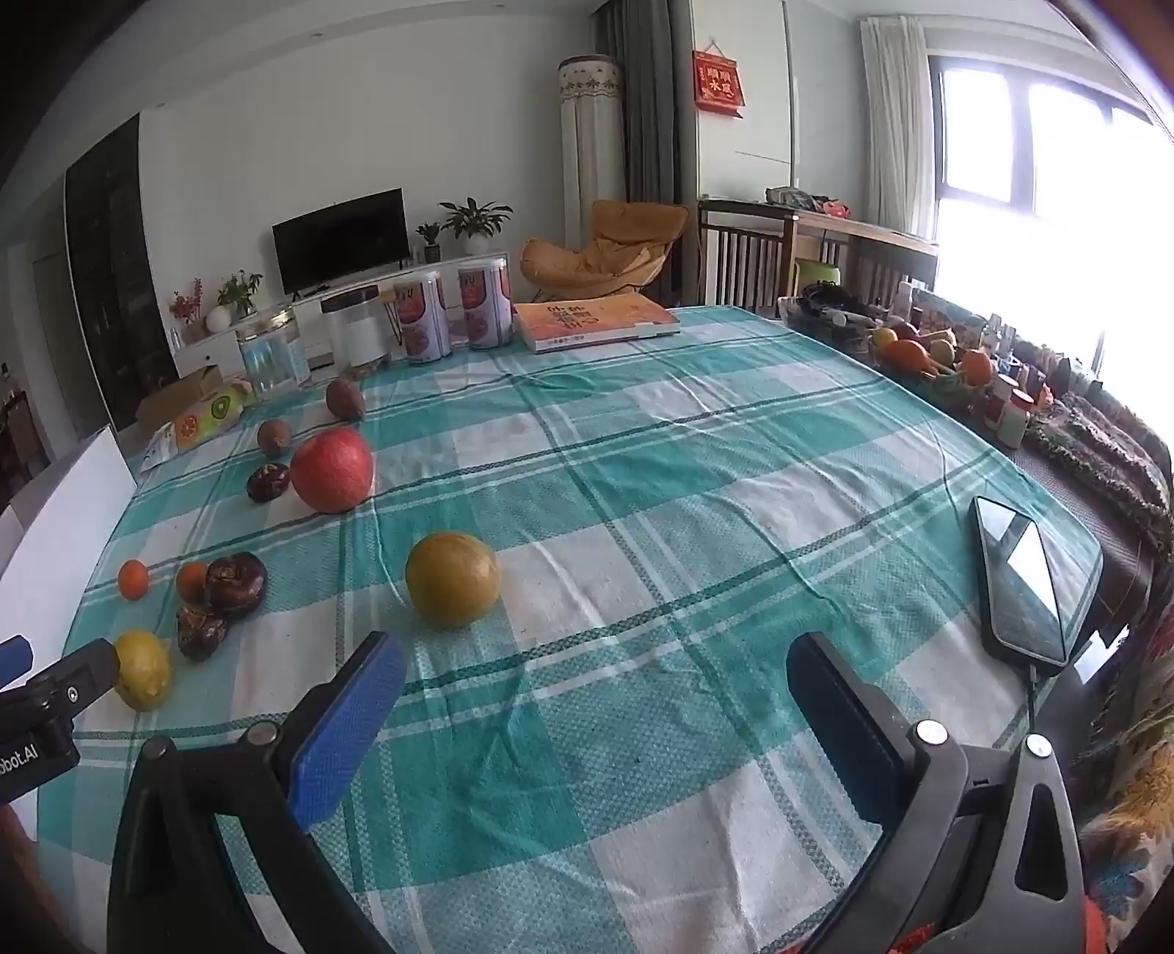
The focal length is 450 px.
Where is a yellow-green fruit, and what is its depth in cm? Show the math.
Pixel: (454, 577)
Edge pixels: (440, 532), (466, 624)
Size in pixels = √((466 - 440)² + (624 - 532)²) = 96 px
Physical size ≈ 4.7 cm
Depth = focal length × physical size / size in pixels = 450 × 4.7 / 96 = 22.0 cm
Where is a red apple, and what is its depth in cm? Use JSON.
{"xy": [332, 468], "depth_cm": 27.8}
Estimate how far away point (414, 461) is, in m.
0.36
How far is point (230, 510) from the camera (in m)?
0.32
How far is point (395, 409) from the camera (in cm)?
44.2
